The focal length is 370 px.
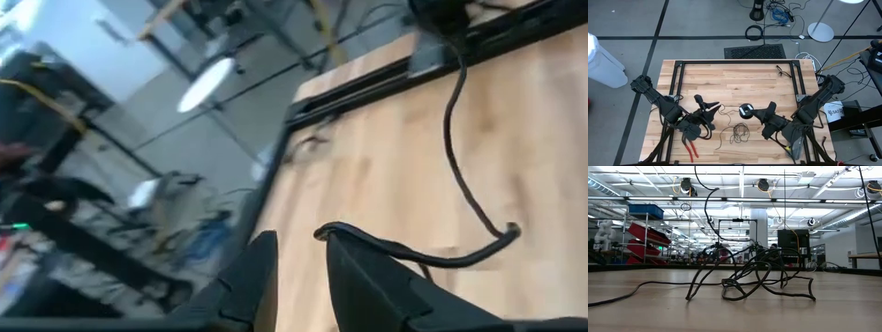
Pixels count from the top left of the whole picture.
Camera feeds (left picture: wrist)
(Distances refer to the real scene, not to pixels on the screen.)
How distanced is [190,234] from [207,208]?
212 mm

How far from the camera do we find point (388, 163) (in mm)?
587

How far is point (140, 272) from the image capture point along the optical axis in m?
1.937

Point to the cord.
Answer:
(442, 261)

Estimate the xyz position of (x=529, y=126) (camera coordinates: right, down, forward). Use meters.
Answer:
(0.285, -0.048, 0.474)

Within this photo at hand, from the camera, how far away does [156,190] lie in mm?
2857

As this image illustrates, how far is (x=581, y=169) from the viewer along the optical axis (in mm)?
402

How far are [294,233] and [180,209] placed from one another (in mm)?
2306

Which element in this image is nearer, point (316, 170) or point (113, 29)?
point (316, 170)

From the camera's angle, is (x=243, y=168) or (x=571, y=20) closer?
(x=571, y=20)

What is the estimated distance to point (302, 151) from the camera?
760mm

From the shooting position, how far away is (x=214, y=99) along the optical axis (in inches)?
151.09

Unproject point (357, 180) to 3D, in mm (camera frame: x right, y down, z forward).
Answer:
(99, 25, 604)

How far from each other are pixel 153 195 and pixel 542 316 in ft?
9.231

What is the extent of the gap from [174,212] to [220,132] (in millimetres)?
825

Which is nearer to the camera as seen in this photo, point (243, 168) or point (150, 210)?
point (243, 168)

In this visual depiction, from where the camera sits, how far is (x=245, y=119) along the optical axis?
3.045 meters

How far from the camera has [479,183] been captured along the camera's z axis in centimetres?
46.6
